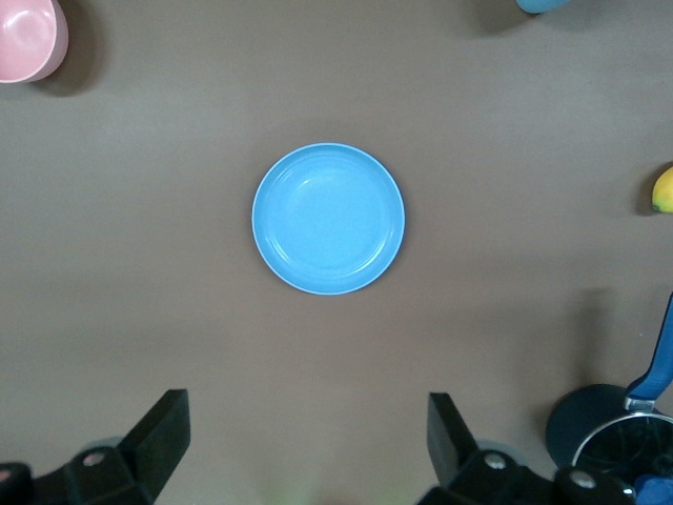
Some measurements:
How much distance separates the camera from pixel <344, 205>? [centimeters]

The depth is 54.4 cm.

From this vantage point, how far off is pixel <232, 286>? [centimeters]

About 57.5 cm from the camera.

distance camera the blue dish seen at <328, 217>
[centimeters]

I'd say 54.7 cm.

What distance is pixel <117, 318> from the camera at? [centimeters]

Somewhere near 58.8 cm.

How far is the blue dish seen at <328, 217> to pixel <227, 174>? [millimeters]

I get 147 mm.

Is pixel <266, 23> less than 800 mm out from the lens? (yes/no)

Yes.

